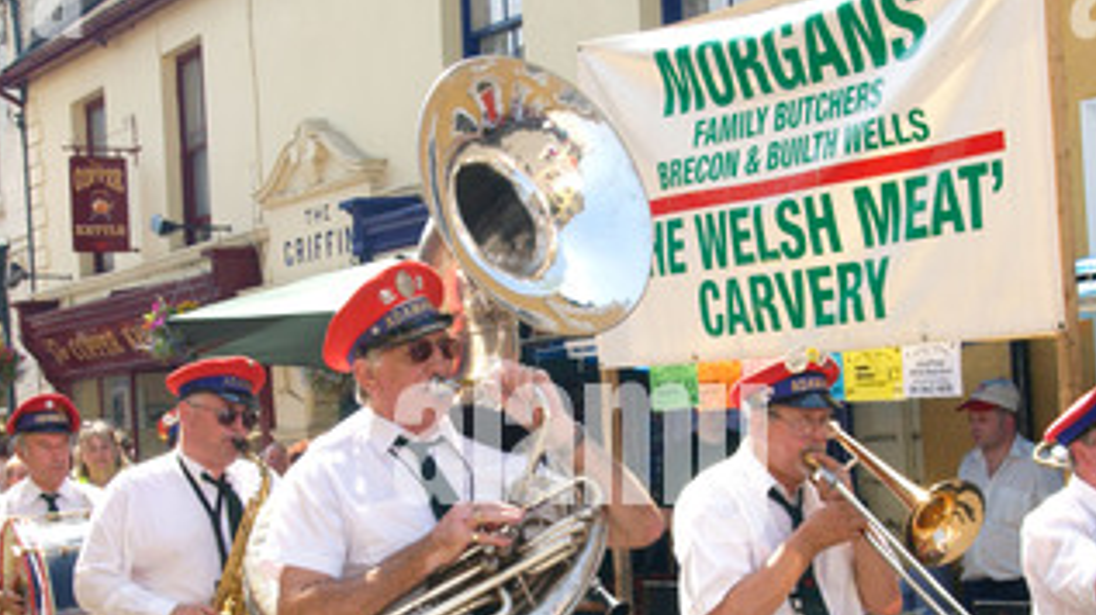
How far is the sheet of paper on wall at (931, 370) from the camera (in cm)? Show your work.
Edges: (901, 370), (962, 370)
Physical size ≈ 24.9 cm
Apparent size = 962 - 901 = 61 px
Focal length ≈ 1680 px
Distance = focal length * physical size / apparent size = 1680 * 24.9 / 61 = 685.8 cm
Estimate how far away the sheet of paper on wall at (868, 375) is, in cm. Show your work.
Edges: (841, 375), (903, 375)
Physical size ≈ 25.3 cm
Apparent size = 903 - 841 = 62 px
Distance = focal length * physical size / apparent size = 1680 * 25.3 / 62 = 685.5 cm
